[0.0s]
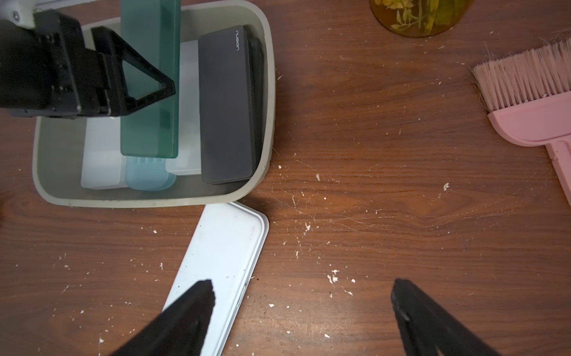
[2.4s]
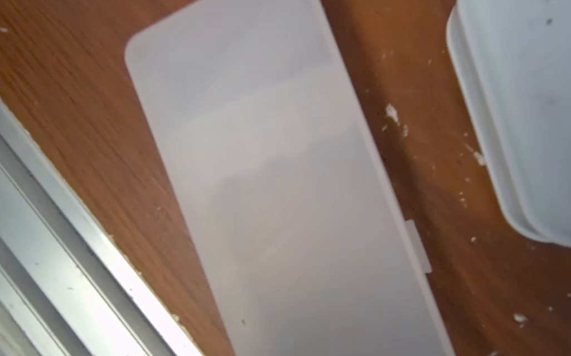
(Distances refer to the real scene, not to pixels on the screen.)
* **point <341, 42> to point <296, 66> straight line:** 2.5 centimetres
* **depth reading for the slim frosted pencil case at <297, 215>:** 13.8 centimetres
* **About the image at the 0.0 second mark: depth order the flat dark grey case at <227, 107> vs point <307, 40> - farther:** Point <307, 40>
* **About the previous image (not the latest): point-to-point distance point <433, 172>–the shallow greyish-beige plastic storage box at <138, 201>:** 38.0 centimetres
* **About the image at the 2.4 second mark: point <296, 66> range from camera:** 14.3 centimetres
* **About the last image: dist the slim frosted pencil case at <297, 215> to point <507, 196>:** 7.3 centimetres
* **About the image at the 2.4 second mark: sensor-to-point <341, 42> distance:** 15.6 centimetres
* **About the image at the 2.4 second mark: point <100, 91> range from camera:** 17.8 centimetres
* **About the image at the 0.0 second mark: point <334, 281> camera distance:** 26.3 centimetres
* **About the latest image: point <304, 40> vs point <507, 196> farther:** Point <304, 40>
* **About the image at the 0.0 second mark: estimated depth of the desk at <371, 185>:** 27.6 centimetres
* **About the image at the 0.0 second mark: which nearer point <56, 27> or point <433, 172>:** Point <56, 27>
